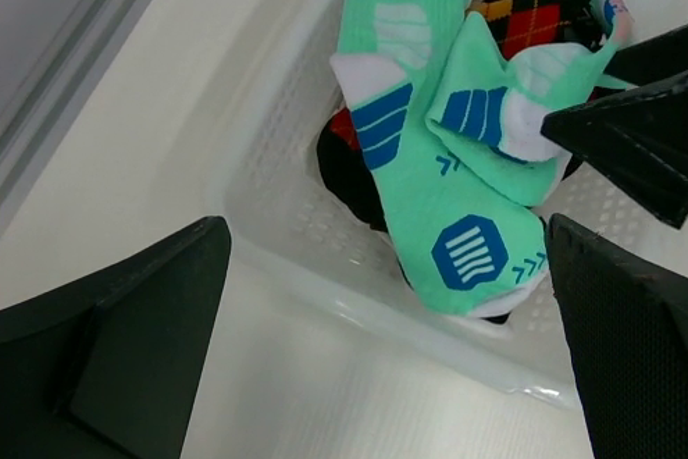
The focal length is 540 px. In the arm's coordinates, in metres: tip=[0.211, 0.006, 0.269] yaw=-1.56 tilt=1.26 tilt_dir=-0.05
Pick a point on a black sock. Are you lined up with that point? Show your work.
Black sock: at (344, 173)
Spot straight below the gripper: (331, 301)
Error right in the picture ~ 0.009 m
Error up in the picture ~ 0.089 m
Picture right, in the arm's axes = (cos(yaw), sin(yaw)) = (cos(-1.56), sin(-1.56)) = (0.011, -1.000)
Picture up, in the arm's axes = (-sin(yaw), cos(yaw)) = (1.000, 0.011)
Move = error right * picture right + error up * picture up = 0.009 * (0.011, -1.000) + 0.089 * (1.000, 0.011) = (0.089, -0.008) m
Target = tip + move = (0.211, 0.006) + (0.089, -0.008) = (0.300, -0.002) m
Distance to move = sqrt(0.089**2 + (-0.008)**2) = 0.089 m
Lined up (within 0.02 m)? 0.089 >= 0.02, so no
